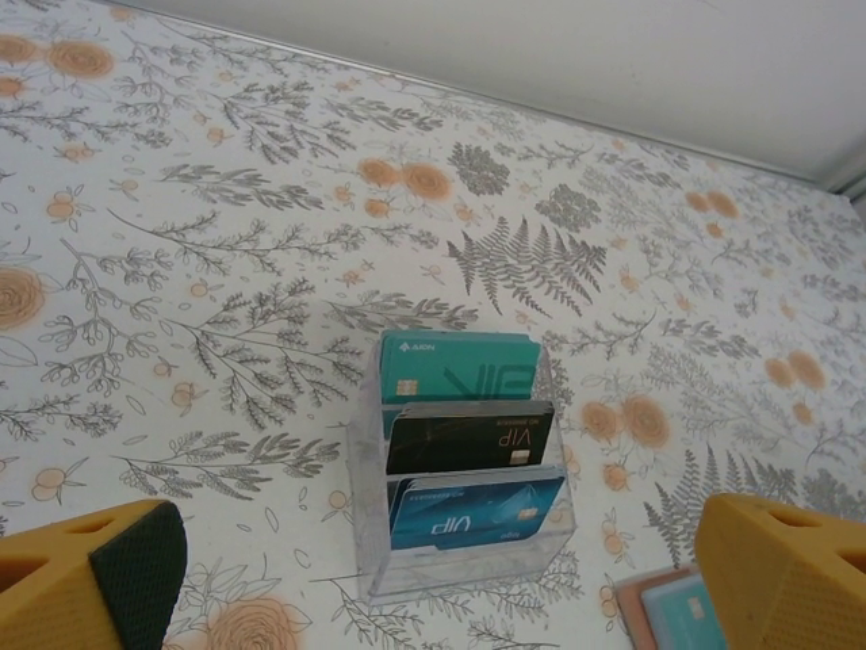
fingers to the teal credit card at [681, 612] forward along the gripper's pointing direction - 14 cm
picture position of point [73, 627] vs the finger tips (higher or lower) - lower
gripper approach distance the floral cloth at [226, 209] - 28 cm
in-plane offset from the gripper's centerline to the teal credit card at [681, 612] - right by 15 cm; down by 21 cm
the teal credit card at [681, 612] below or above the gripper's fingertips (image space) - below
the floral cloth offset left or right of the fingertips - left by 14 cm
